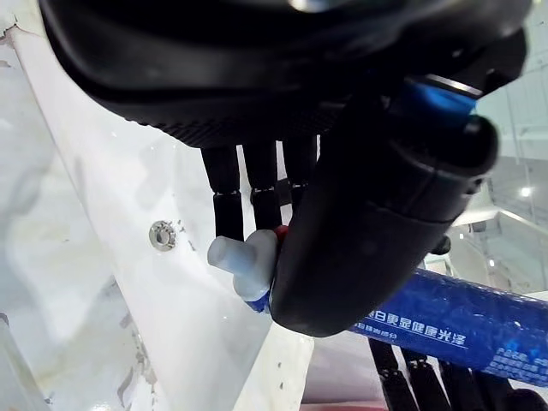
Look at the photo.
Prompt: Give the depth of point 287,237 relative to the camera. I need it in centimetres. No need to be exact. Just the number.
Response: 7

Prompt: Say the depth of point 247,372. I need it in centimetres. No need to be exact. Just the number.
Response: 39

Prompt: Who's farther from the camera here, point 44,313 or point 276,362?
Response: point 276,362

Prompt: Is point 58,357 at a shallower depth than point 78,268?
Response: yep

Prompt: distance camera point 52,396
I need it in centimetres. No need to be exact. Just the number.
Response: 18

Prompt: For the log: distance between point 58,357 and point 247,372, in centimetres? No need to be exact. Just the number.
Response: 26

Prompt: What is the distance between point 78,268 and point 276,362, measured point to point, in centimetres? No need to be exact. Just the number.
Response: 37

